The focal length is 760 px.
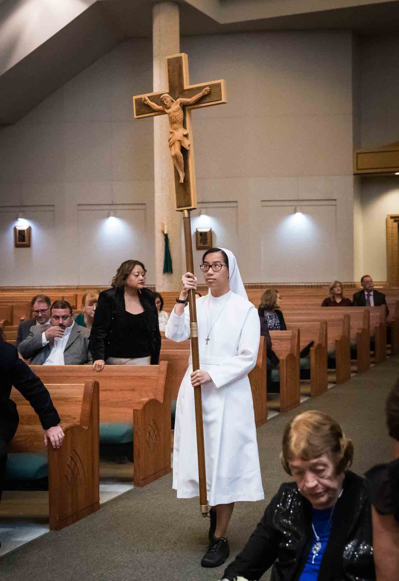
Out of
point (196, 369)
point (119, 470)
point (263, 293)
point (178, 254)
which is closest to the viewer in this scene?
point (196, 369)

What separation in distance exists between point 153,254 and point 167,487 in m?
14.7

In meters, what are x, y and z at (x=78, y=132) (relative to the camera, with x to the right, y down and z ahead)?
(-3.11, -4.04, 19.58)

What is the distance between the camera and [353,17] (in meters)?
18.3

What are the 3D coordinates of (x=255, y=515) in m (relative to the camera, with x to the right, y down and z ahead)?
(0.33, 1.33, 4.51)

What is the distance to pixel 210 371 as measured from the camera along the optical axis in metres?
3.72

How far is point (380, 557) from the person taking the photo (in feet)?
4.51

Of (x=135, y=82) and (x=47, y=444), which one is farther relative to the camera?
(x=135, y=82)

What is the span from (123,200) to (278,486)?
15244mm

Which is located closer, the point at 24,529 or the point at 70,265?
the point at 24,529

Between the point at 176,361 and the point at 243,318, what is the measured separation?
2743mm

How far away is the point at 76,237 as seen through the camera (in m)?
19.8

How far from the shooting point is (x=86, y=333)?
6.50m

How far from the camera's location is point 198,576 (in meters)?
3.55

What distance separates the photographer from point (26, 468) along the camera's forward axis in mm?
4188

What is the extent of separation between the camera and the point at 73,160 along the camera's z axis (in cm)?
1966

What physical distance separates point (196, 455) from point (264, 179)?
52.5 ft

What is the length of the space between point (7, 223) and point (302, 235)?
7699 mm

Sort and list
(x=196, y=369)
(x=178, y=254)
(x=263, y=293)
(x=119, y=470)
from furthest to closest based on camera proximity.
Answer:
(x=178, y=254) > (x=263, y=293) > (x=119, y=470) > (x=196, y=369)

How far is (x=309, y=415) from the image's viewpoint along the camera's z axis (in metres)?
2.07

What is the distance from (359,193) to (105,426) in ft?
52.4

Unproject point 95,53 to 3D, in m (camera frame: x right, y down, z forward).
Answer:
(-2.59, -5.90, 19.03)

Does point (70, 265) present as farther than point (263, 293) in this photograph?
Yes
